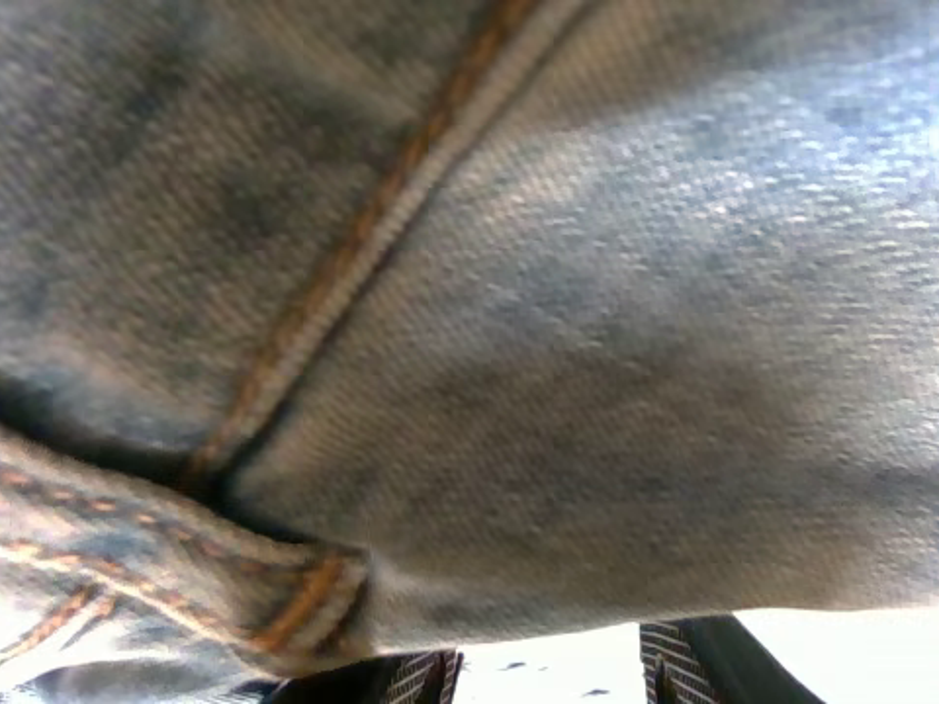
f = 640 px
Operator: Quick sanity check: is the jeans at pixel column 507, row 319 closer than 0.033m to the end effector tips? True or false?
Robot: false
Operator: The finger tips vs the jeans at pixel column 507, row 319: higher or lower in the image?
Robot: lower
